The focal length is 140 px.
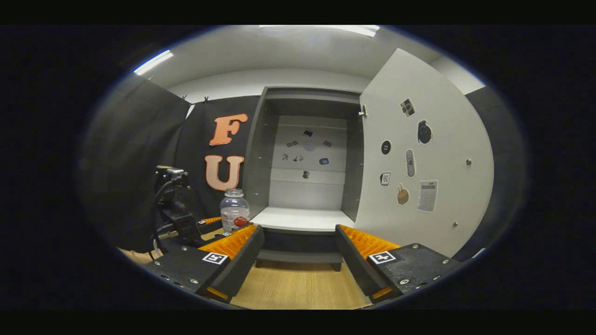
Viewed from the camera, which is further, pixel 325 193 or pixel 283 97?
pixel 325 193

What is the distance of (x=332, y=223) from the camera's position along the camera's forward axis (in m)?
0.507

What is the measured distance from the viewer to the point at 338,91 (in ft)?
1.394

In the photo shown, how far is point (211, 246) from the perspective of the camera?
8.6 cm

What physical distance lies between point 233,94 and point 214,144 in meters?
0.656

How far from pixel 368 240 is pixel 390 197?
22.0 cm

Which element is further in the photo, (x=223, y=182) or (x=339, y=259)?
(x=223, y=182)

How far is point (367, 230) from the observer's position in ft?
1.117

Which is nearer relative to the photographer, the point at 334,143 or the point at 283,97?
the point at 283,97

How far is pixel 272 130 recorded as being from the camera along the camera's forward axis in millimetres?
648

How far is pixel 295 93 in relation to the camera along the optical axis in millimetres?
456

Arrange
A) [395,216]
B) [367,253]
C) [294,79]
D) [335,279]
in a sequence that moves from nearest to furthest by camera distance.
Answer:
[367,253] < [395,216] < [335,279] < [294,79]

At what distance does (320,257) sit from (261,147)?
0.582 m

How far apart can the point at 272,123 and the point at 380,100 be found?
0.505 metres

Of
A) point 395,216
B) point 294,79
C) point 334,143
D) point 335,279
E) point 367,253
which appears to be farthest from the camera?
point 294,79

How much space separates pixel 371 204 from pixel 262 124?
489 millimetres

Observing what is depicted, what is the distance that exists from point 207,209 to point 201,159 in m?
0.467

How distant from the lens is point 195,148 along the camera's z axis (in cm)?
92.2

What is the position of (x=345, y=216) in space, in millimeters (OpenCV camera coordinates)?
(214, 193, 594)

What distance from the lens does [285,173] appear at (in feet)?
2.438

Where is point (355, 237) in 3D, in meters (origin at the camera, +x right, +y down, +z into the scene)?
(0.054, 0.063, 0.113)

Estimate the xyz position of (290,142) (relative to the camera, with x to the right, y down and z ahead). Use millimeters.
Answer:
(-41, -222, 745)

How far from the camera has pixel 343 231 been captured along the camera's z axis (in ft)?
0.429
